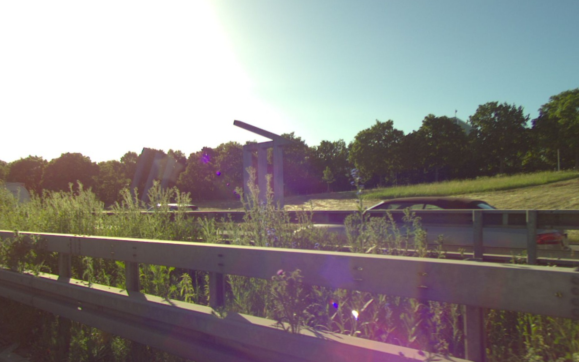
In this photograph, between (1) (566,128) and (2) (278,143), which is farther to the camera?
(1) (566,128)

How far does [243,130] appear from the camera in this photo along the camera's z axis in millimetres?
64450

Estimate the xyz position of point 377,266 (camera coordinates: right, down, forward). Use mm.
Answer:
(863, 837, 4285)

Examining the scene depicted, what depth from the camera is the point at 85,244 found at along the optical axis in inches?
242

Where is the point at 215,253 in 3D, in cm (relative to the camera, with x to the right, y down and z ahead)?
(-99, 93, 544)

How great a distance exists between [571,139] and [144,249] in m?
76.9

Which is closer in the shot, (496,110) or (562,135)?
(562,135)

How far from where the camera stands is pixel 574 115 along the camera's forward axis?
6806 cm

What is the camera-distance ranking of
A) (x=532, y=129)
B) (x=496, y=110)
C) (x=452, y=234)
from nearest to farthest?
(x=452, y=234), (x=532, y=129), (x=496, y=110)

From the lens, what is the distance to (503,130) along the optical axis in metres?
76.7

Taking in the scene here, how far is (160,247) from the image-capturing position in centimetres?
555

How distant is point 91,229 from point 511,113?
277ft

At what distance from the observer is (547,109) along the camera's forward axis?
72.7 m

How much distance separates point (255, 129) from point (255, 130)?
206mm

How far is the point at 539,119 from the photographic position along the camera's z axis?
244 feet

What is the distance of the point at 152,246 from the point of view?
5383 millimetres

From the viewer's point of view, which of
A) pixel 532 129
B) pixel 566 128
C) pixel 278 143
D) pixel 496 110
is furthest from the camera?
pixel 496 110

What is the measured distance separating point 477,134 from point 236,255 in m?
86.9

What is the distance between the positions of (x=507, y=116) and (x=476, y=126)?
5.15 m

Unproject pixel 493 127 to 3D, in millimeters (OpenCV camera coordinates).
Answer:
(35208, -8959, 78210)

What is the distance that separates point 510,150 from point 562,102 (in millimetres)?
9933

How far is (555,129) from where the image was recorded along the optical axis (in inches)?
2873

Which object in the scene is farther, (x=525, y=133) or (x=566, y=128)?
(x=525, y=133)
